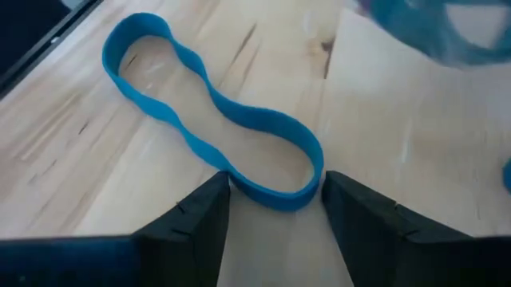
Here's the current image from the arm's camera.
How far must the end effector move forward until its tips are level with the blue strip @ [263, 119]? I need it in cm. 2.1 cm
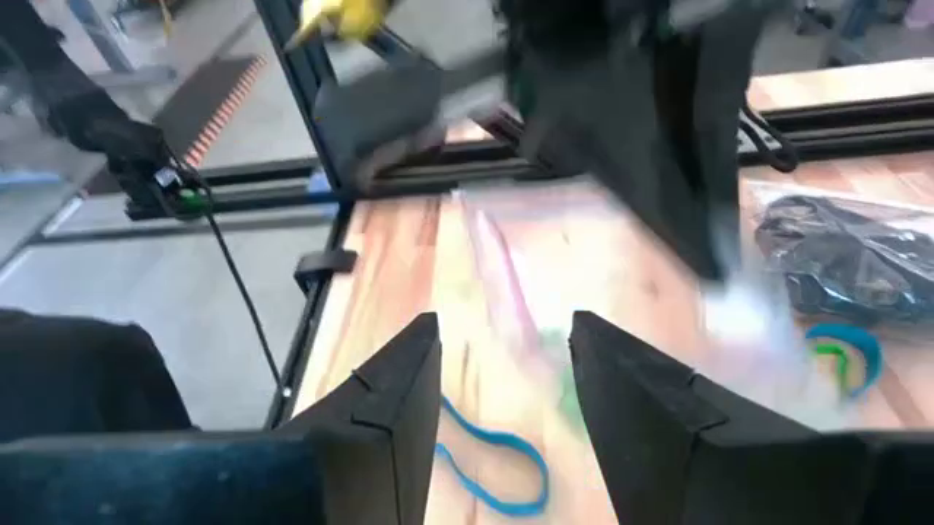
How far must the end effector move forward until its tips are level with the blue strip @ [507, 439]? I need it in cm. 15.7 cm
